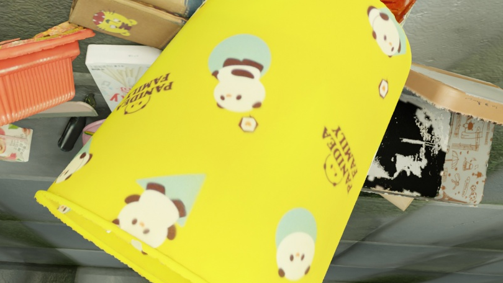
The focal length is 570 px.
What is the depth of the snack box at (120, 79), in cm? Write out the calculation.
Edge pixels: (85, 54), (160, 54)
Actual size: about 9.1 cm
Apparent size = 160 - 85 = 75 px
Depth = focal length * actual size / apparent size = 570 * 9.1 / 75 = 69.2 cm
